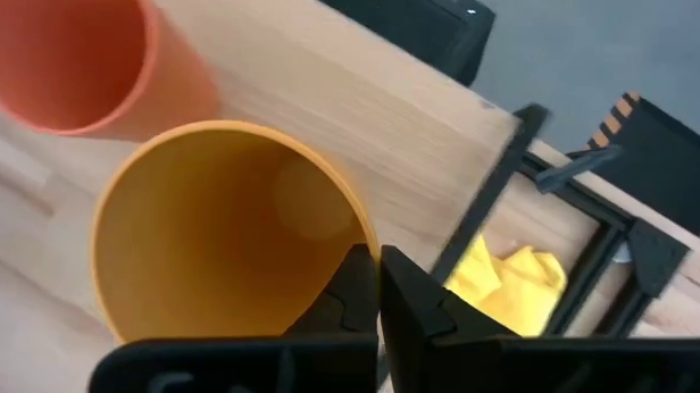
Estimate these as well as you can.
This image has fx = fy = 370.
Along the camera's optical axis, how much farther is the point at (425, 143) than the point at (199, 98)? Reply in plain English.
by 41 millimeters
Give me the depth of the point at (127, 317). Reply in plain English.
I'd say 109 millimeters.
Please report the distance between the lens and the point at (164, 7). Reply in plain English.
263 millimeters from the camera.
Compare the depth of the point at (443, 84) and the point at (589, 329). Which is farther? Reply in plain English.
The point at (589, 329), by depth.
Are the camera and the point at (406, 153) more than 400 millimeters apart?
No
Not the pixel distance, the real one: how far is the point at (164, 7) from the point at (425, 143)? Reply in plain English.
Estimated: 212 millimeters.
